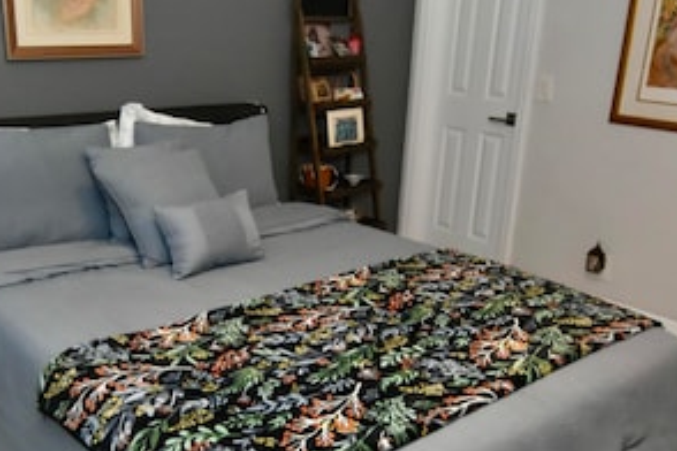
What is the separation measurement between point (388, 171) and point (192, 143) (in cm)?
174

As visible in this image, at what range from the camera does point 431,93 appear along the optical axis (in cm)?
440

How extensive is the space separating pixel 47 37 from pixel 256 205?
1.06 meters

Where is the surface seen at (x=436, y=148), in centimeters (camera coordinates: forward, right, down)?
(447, 54, -43)

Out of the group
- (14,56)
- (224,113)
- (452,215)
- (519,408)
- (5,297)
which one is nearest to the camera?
(519,408)

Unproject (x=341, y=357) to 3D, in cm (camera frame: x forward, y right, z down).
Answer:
(189, 0, 33)

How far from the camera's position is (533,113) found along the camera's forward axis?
3.98m

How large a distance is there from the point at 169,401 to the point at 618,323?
131cm

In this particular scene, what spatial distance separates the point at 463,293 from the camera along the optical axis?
7.83ft

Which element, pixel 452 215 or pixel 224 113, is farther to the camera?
pixel 452 215

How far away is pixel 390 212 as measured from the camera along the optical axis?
4.58 metres

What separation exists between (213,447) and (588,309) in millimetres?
1320

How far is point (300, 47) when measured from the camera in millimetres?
3740

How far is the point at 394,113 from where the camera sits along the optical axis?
4.42m

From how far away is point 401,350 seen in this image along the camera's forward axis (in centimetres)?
195

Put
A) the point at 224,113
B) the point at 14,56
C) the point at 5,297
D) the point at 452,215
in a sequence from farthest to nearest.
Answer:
the point at 452,215
the point at 224,113
the point at 14,56
the point at 5,297

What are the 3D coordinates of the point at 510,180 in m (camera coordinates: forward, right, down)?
(4.12, 0.88, -0.23)

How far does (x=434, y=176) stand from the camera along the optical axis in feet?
14.8

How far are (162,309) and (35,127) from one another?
1.11 meters

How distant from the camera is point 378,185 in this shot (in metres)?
4.21

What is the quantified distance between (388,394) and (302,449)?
1.01 ft

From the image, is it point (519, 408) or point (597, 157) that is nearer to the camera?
point (519, 408)

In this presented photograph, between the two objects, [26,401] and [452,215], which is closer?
[26,401]
